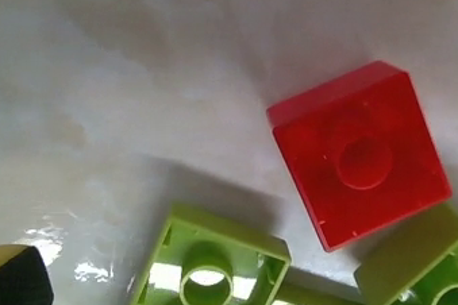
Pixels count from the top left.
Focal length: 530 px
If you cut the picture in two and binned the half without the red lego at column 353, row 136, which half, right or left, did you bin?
left
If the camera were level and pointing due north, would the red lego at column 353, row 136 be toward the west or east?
east
